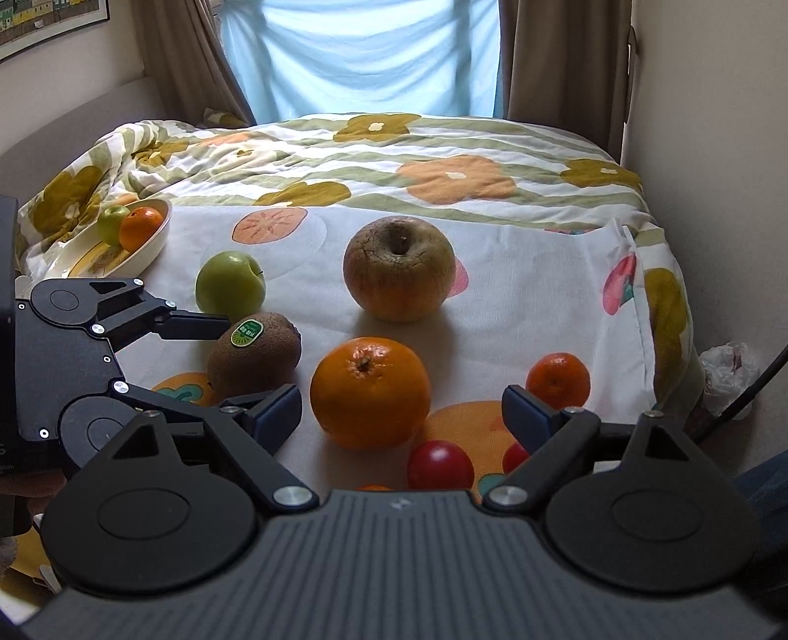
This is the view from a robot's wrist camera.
Does the green apple at (231, 283) miss out on being the less distant of it and the orange at (370, 387) from the lens? Yes.
Suppose the kiwi is to be moved into the brown apple at (398, 267)'s column of the photo. Is the needed shift toward the left? No.
If rows were numbered upward starting from the bottom edge, which of the brown apple at (398, 267) or the orange at (370, 387) would be in a higher-numbered row? The brown apple.
To slide the orange at (370, 387) away from the green apple at (231, 283), which way do I push it, right or left, from the camera's view? Right.
In a Cartesian frame with y pointing up over the image, would subtracting the y of the green apple at (231, 283) from the y of the orange at (370, 387) give a positive or negative number? Negative.
Setting something down next to the kiwi but not between the brown apple at (398, 267) and the kiwi, which side of the kiwi should it go, left or right? Left.
